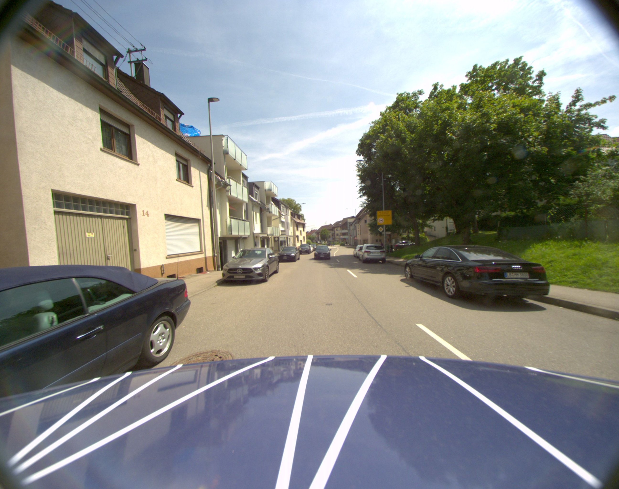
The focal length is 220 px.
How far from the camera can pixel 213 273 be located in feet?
40.2

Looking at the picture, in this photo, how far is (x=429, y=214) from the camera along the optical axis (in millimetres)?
27001

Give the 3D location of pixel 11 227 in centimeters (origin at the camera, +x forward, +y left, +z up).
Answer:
(481, 661, 42)

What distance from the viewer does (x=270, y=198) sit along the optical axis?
30.3 m

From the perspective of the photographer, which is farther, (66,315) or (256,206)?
(256,206)

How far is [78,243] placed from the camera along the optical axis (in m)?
6.21

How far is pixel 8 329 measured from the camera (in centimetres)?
174

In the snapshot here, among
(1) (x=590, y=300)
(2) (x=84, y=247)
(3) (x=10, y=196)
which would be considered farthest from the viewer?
(2) (x=84, y=247)

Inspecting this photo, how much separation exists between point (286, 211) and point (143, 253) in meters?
32.9

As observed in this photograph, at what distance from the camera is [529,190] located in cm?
1067

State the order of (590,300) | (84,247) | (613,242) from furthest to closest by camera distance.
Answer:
(613,242), (84,247), (590,300)

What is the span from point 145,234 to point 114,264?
1513 mm

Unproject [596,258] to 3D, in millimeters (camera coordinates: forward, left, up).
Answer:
(7001, -9218, -387)

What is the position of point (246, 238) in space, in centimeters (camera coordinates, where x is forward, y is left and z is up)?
(2109, 625, 82)

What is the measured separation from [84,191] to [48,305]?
625cm

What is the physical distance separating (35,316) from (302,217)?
66.5 m

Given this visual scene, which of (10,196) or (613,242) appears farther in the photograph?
(613,242)

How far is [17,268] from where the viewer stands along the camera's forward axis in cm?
485

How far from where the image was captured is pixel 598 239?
7.76 meters

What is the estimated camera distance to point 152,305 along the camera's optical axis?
2907 mm

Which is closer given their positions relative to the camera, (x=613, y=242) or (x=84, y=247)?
(x=84, y=247)

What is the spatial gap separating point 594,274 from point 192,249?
50.7 feet

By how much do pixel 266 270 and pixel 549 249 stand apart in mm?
11906
